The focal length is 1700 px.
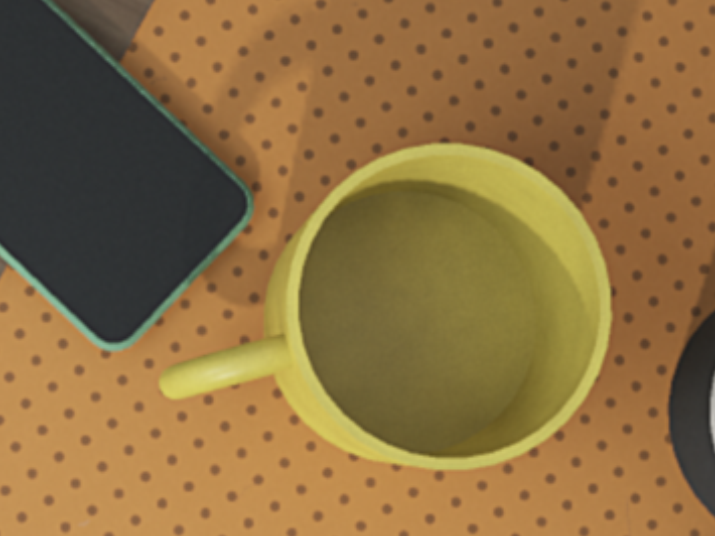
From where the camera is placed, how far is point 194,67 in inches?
21.38

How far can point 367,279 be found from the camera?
0.540 metres

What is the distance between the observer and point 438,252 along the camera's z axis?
544mm

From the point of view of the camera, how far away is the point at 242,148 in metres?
0.543

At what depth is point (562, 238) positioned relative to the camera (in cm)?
49.3

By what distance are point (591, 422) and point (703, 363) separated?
42 mm

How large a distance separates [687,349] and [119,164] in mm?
190

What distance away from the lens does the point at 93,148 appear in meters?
0.527

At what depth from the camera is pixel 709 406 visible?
0.515m

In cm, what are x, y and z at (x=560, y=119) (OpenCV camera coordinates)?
(6.5, -4.8, 55.8)

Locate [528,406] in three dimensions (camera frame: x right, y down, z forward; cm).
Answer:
(5.1, 4.1, 51.3)

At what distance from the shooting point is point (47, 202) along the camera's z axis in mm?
523

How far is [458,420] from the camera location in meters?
0.540

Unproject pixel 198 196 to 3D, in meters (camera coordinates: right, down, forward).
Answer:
(-0.050, -0.022, 0.530)
